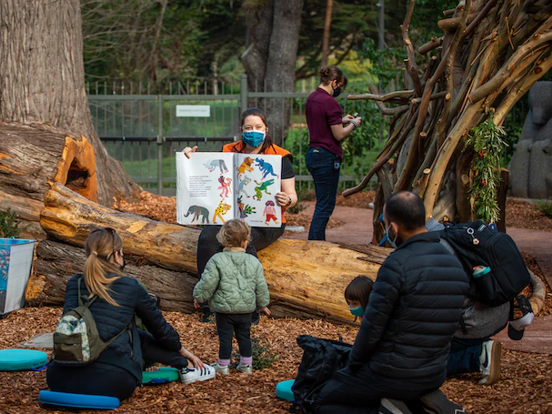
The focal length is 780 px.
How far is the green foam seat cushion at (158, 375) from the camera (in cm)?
481.6
